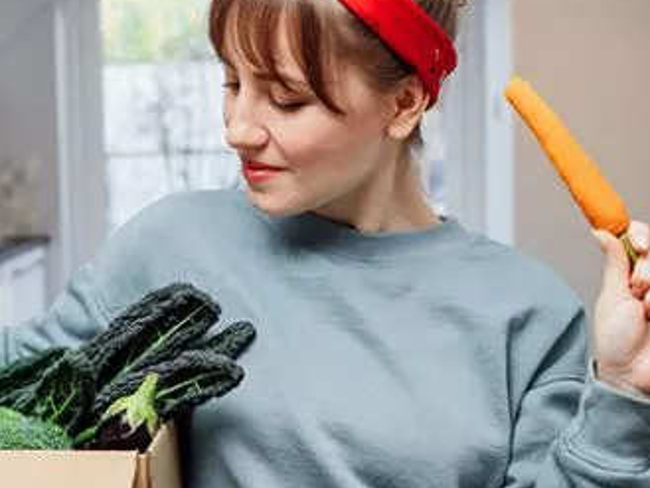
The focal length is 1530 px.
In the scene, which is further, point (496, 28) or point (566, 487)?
point (496, 28)

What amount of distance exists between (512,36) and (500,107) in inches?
16.5

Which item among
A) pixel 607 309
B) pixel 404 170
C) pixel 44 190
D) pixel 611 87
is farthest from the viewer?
pixel 44 190

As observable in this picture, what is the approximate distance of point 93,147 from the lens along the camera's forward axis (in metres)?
5.88

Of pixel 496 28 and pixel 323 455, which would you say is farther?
pixel 496 28

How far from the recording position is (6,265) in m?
5.09

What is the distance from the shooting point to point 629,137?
14.8ft

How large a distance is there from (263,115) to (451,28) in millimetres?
186

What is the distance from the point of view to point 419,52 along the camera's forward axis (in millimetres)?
1193

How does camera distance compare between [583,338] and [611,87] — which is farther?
[611,87]

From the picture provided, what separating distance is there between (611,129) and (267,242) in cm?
333

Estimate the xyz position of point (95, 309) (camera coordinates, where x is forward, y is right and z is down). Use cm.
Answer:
(131, -20, 6)

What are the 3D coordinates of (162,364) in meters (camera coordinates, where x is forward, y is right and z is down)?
(1.09, -0.12, 0.09)

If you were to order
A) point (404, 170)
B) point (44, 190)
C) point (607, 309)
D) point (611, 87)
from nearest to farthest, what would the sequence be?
point (607, 309), point (404, 170), point (611, 87), point (44, 190)

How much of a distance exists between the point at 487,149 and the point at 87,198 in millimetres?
1603

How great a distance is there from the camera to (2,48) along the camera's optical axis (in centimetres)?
571

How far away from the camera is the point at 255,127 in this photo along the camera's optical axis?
46.4 inches

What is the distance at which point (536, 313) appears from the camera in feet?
4.06

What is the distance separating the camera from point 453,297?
1238 millimetres

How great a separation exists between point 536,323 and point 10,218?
4724 millimetres

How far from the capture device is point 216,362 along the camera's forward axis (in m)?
1.08

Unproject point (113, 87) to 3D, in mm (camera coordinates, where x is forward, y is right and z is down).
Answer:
(5871, -814, -604)

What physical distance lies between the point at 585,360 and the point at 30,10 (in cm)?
470
